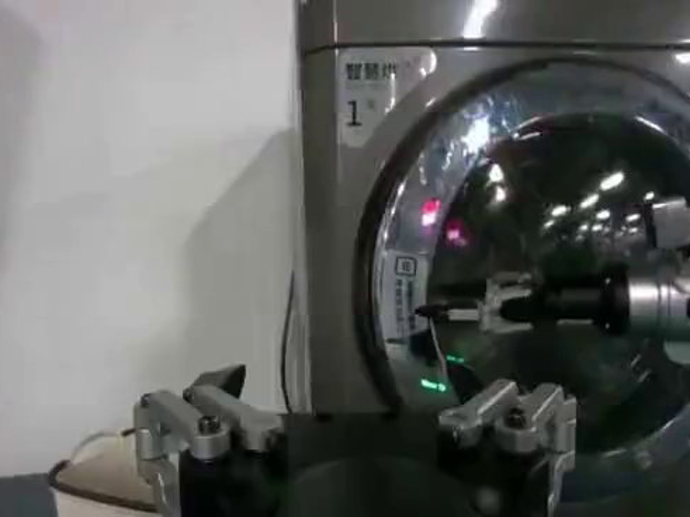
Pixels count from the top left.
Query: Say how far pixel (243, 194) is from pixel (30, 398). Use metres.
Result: 0.87 m.
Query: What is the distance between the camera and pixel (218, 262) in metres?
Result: 1.40 m.
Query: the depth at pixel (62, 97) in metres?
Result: 1.37 m.
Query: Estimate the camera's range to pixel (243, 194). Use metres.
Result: 1.42 m.
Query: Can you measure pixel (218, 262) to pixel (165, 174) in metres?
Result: 0.31 m.
